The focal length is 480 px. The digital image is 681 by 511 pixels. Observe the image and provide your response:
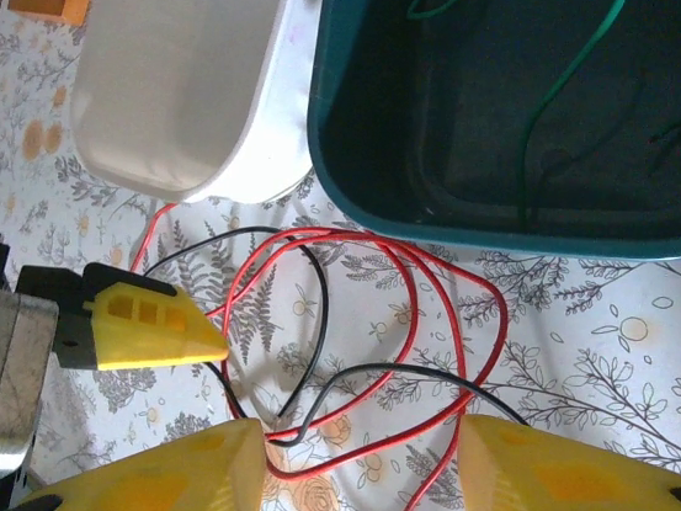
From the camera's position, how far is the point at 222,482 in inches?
2.69

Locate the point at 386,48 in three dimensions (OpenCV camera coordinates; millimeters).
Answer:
(21, -93, 215)

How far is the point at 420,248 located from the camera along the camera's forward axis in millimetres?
228

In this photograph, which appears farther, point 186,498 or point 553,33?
point 553,33

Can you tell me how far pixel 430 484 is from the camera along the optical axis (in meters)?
0.212

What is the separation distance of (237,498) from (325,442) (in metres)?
0.181

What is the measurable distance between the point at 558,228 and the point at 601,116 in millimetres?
47

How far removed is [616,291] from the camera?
0.590 ft

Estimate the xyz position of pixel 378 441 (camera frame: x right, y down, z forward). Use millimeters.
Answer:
(18, 89, 229)

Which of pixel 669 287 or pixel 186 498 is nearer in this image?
pixel 186 498

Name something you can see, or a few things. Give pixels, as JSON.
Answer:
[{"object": "green cable", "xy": [521, 163]}]

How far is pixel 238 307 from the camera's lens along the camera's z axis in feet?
0.951

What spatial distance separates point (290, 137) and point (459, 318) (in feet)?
0.379

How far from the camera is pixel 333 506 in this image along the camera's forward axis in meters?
0.240

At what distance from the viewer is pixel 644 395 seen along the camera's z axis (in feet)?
0.562

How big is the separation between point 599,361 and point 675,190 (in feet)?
0.227

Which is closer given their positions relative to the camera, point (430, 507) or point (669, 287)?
point (669, 287)

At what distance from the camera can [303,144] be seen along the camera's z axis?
0.242m
